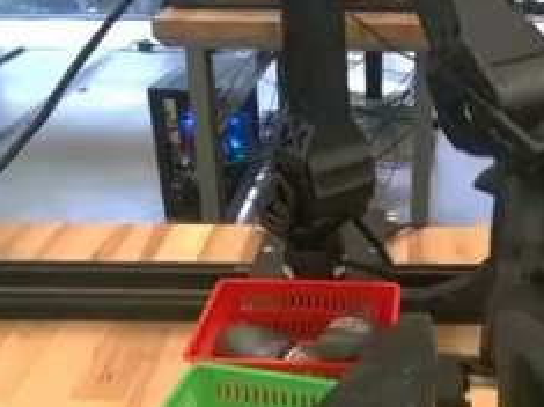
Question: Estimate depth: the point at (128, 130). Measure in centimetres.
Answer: I'd estimate 369.9 centimetres.

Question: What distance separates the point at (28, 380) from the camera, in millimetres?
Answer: I'd estimate 643 millimetres.

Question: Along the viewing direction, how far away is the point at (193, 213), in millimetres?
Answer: 2730 millimetres, roughly.

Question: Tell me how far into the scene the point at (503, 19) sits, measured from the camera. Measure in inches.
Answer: 16.5 inches, roughly.

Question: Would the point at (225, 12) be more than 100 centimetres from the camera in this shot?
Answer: Yes.

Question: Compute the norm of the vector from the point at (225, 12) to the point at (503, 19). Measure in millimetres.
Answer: My estimate is 1610 millimetres.

